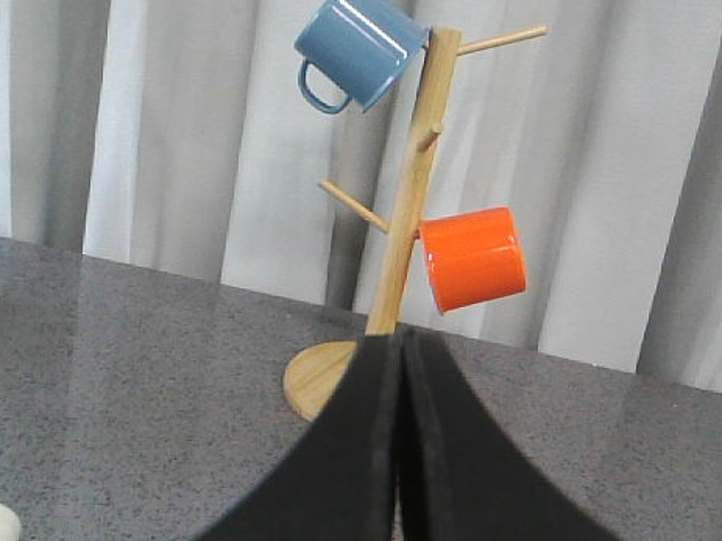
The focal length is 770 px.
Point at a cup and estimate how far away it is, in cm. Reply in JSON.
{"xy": [357, 39], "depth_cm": 49.4}
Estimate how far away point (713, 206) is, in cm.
69.9
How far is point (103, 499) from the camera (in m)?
0.443
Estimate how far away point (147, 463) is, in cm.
47.9
